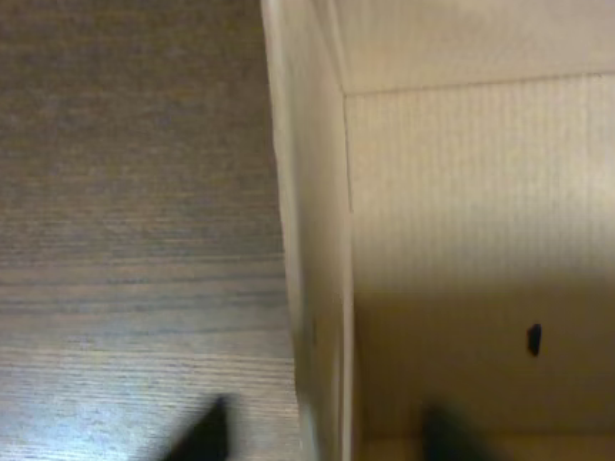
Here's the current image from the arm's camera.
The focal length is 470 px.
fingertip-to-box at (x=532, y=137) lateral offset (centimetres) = 7.3 to the right
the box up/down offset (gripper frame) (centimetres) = 3.6 up
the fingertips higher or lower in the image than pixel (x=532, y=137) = lower
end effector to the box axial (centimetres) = 9.7
